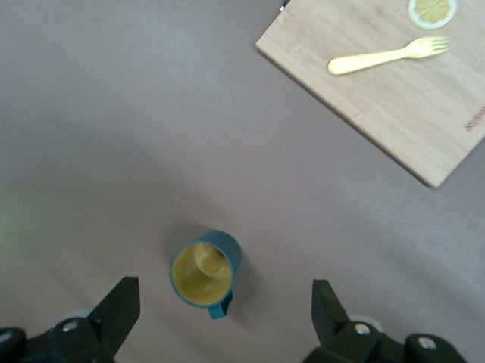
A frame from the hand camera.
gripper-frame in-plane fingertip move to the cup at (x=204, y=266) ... 0.051 m left, 0.088 m down
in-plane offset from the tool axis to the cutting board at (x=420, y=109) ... 0.253 m right, 0.145 m up
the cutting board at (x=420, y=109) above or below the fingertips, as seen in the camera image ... above
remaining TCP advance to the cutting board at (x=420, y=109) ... 0.254 m
